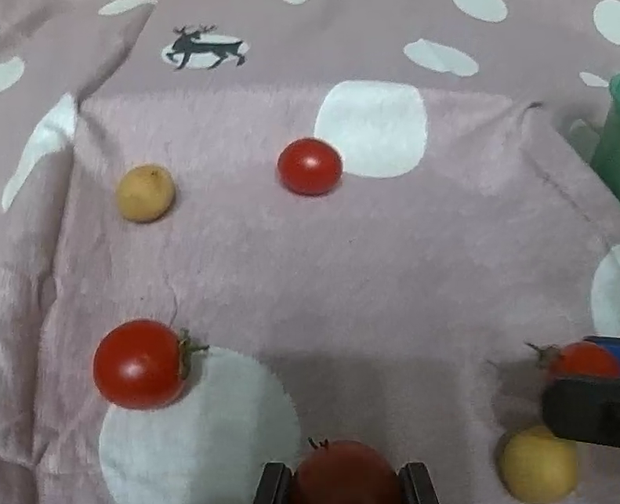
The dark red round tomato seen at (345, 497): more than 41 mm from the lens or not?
Yes.
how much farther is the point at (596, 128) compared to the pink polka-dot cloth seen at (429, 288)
139 mm.
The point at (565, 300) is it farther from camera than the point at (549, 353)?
Yes.
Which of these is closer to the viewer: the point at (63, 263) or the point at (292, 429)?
The point at (292, 429).
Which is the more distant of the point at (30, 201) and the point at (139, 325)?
The point at (30, 201).
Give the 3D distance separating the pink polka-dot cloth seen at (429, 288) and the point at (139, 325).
120 mm.
